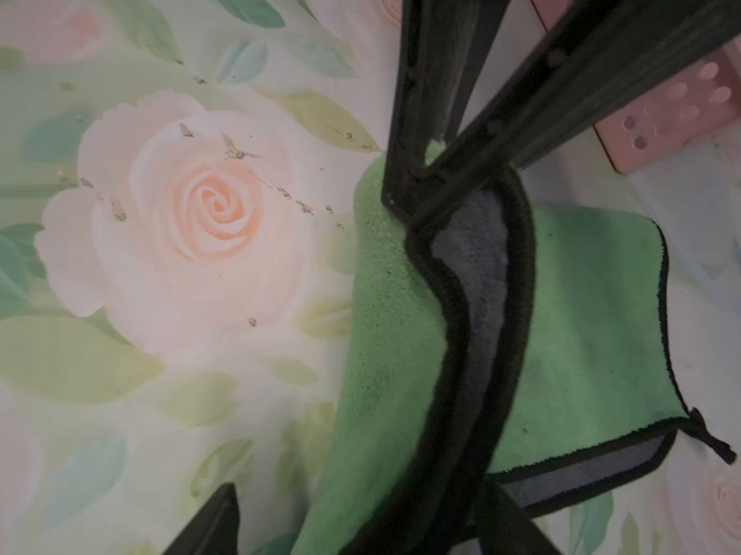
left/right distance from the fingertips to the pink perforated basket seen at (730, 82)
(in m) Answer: It comes to 0.22m right.
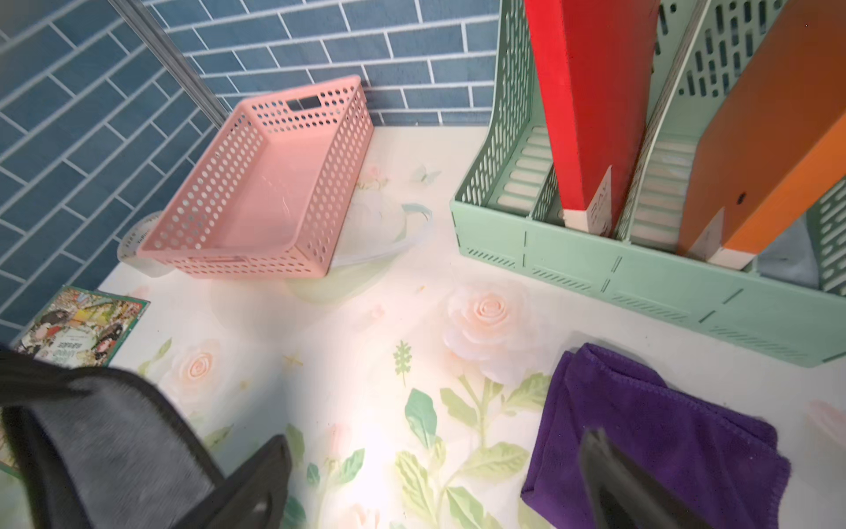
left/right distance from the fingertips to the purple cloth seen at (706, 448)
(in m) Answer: It comes to 0.22m right.
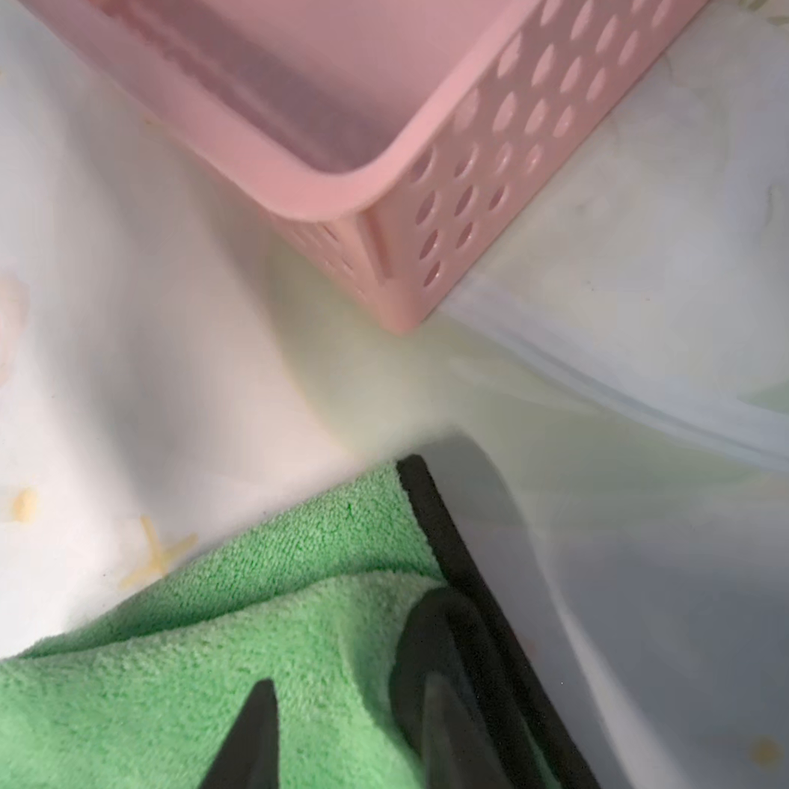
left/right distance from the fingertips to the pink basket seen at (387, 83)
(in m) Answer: It comes to 0.02m right.
